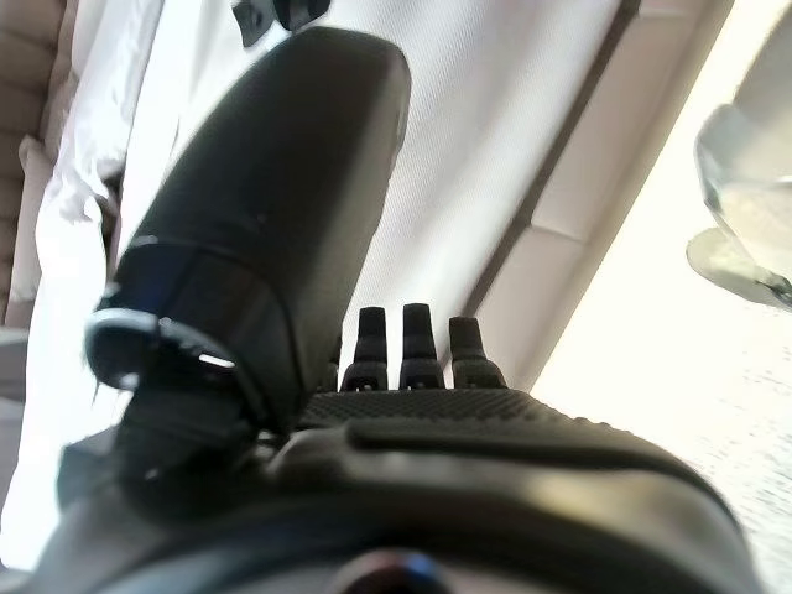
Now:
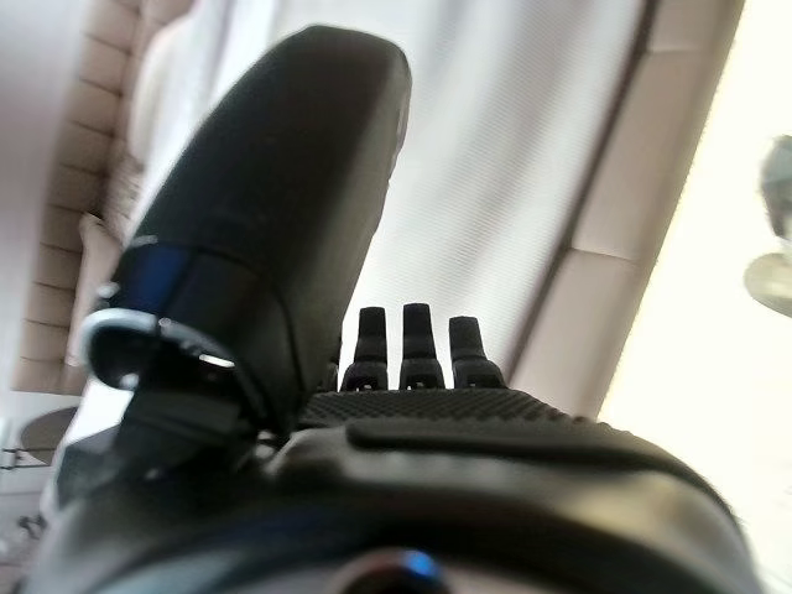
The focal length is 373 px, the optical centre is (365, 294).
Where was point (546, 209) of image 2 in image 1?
[504, 182]
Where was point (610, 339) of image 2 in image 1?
[551, 320]
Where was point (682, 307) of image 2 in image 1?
[631, 289]
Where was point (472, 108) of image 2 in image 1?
[436, 58]
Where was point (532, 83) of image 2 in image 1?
[505, 36]
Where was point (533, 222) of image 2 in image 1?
[489, 195]
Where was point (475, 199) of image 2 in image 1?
[431, 165]
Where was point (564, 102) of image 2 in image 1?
[537, 62]
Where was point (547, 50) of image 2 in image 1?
out of view
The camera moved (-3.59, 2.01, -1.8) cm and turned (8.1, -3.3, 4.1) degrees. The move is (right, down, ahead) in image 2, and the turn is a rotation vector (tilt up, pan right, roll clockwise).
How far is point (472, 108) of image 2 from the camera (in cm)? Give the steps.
Same point in image 1: (436, 58)
Lens distortion: small
Corrected for the turn = (436, 58) rotated by (-8.1, 3.3, -4.1) degrees = (438, 119)
Disparity in x = 438 − 472 = -34 px
Pixels from centre = 438 − 365 = 73 px
Depth = (focal length × move right − pixels from centre × move ahead) / disparity = (373 × (-3.59) − 73 × (-1.8)) / (-34) = (-1339.07 − (-131.4)) / (-34) = -1207.67 / (-34) = 35.5 cm
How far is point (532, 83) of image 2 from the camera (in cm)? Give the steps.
Same point in image 1: (505, 36)
Lens distortion: small
Corrected for the turn = (505, 36) rotated by (-8.1, 3.3, -4.1) degrees = (501, 94)
Disparity in x = 501 − 532 = -31 px
Pixels from centre = 501 − 365 = 136 px
Depth = (focal length × move right − pixels from centre × move ahead) / disparity = (373 × (-3.59) − 136 × (-1.8)) / (-31) = (-1339.07 − (-244.8)) / (-31) = -1094.27 / (-31) = 35.3 cm
